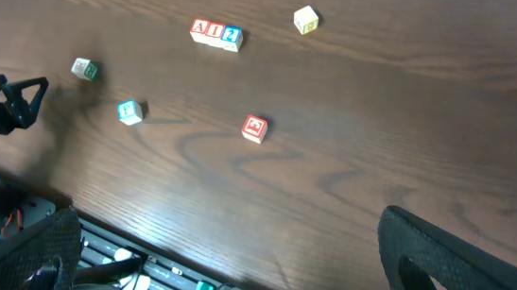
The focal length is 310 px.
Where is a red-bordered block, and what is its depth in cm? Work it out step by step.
Location: (199, 28)
Endpoints: (196, 42), (202, 19)
Span in the image = √((202 − 196)² + (42 − 19)²) = 24 px
Actual span ≈ 4.2 cm
Depth = focal length × actual span ÷ span in the image = 310 × 4.2 ÷ 24 = 54.2 cm
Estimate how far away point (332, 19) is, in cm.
53.8
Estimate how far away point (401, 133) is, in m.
0.45
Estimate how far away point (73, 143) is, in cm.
55.5
